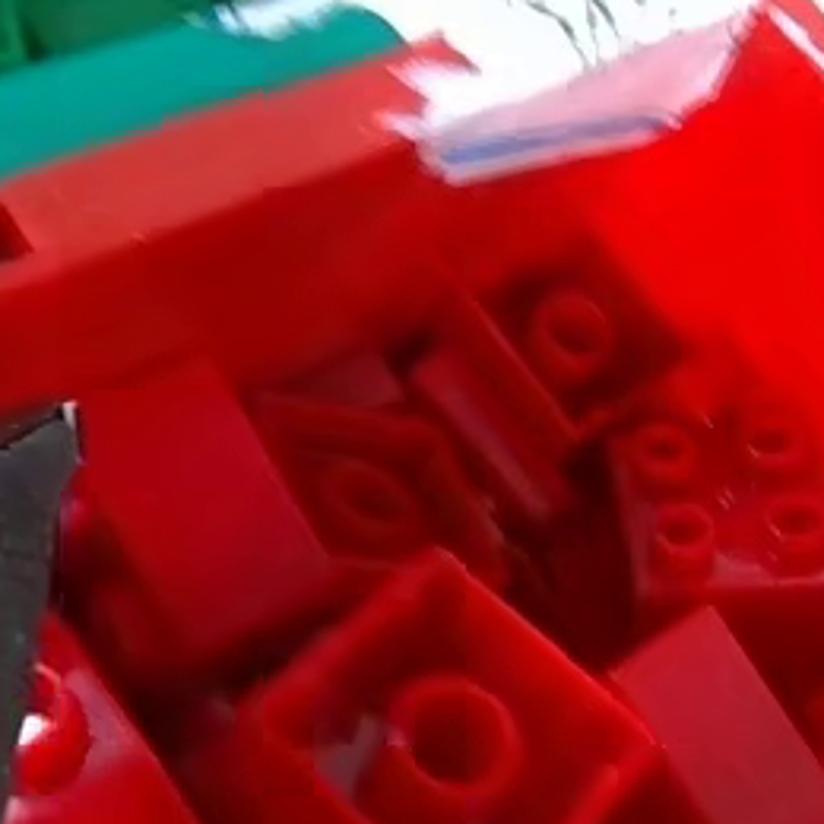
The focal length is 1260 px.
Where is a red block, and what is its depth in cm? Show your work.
Pixel: (207, 527)
Endpoints: (123, 386), (272, 641)
Size in pixels = √((272 − 123)² + (641 − 386)²) = 295 px
True size ≈ 3.2 cm
Depth = focal length × true size / size in pixels = 1260 × 3.2 / 295 = 13.7 cm
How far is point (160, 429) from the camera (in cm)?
13.9
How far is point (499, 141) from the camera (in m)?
0.151
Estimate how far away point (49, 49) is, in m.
0.195
